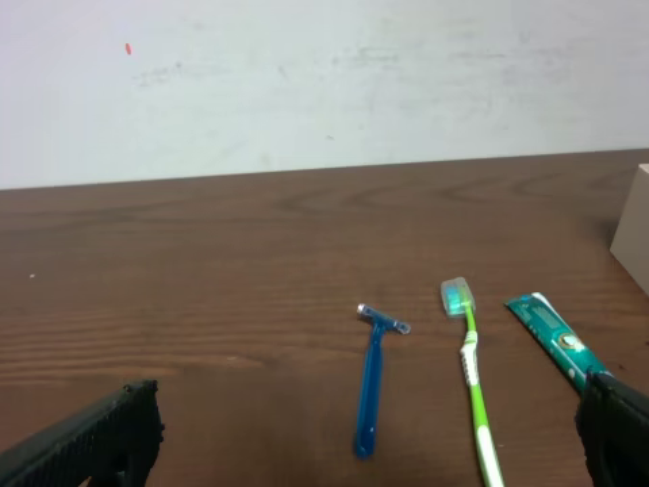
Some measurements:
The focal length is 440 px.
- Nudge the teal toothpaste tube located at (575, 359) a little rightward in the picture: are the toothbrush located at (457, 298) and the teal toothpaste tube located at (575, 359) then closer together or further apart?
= further apart
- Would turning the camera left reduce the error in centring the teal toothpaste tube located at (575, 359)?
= no
